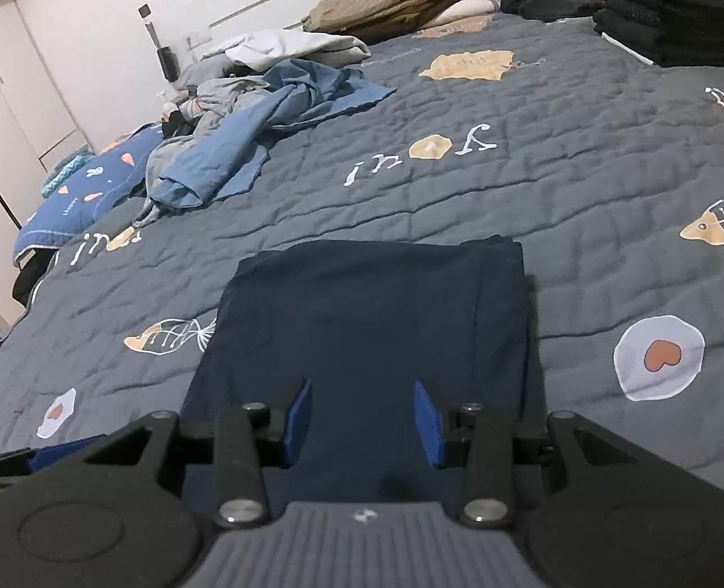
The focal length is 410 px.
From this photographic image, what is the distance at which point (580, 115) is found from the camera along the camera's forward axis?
45.6 cm

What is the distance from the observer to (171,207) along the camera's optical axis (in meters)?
0.64

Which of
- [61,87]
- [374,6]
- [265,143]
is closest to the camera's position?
[265,143]

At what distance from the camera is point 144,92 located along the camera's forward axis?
1806 millimetres

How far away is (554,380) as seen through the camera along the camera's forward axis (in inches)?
9.30

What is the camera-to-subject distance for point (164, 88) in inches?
70.48

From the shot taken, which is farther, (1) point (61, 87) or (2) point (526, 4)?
(1) point (61, 87)

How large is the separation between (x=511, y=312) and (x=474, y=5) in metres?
1.33

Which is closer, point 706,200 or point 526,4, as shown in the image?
point 706,200

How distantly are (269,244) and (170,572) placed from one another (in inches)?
17.20

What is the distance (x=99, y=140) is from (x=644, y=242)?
2.63 meters

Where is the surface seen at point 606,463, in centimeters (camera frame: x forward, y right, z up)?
(7.0, 5.0, -3.5)

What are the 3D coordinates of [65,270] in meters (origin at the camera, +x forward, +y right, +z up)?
(0.648, -0.561, 0.043)

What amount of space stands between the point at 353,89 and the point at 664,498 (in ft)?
2.89

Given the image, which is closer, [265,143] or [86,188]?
[265,143]

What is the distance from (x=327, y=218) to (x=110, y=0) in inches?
83.26

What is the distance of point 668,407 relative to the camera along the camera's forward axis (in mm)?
187

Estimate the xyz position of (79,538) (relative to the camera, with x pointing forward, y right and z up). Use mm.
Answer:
(42, -41, -35)

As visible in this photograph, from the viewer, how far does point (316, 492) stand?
0.21 m

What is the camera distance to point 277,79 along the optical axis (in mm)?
766

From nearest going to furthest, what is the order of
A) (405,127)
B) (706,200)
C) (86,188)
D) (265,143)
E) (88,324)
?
1. (706,200)
2. (88,324)
3. (405,127)
4. (265,143)
5. (86,188)

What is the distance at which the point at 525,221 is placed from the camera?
35.3cm

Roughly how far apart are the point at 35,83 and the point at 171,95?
1.02 metres
